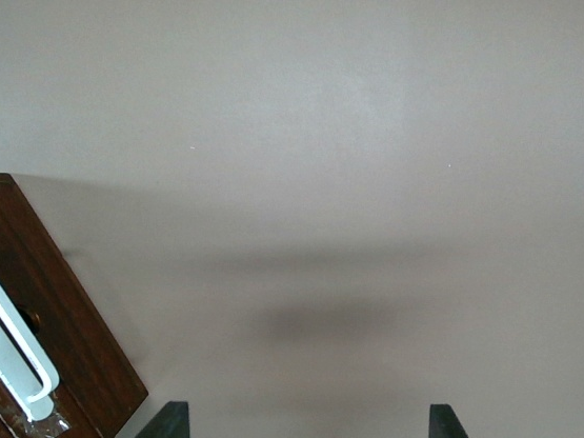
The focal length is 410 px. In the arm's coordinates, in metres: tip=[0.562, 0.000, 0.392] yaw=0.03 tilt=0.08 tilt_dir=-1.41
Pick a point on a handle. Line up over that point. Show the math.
Handle: at (31, 390)
Spot straight below the gripper: (322, 225)
Gap right in the image ≈ -0.272 m
Gap up in the image ≈ -0.118 m
Image right, in the arm's axes = (cos(yaw), sin(yaw)) = (cos(0.03), sin(0.03)) = (1.000, 0.030)
Image up, in the arm's axes = (-sin(yaw), cos(yaw)) = (-0.030, 1.000)
Move = gap right × image right + gap up × image up = -0.272 × (1.000, 0.030) + (-0.118) × (-0.030, 1.000) = (-0.268, -0.126) m
Target = tip + move = (0.562, 0.000) + (-0.268, -0.126) = (0.294, -0.126) m
Distance to move = √((-0.268)² + (-0.126)²) = 0.296 m
Lined up before the move (within 0.02 m)? 0.296 ≥ 0.02, so no
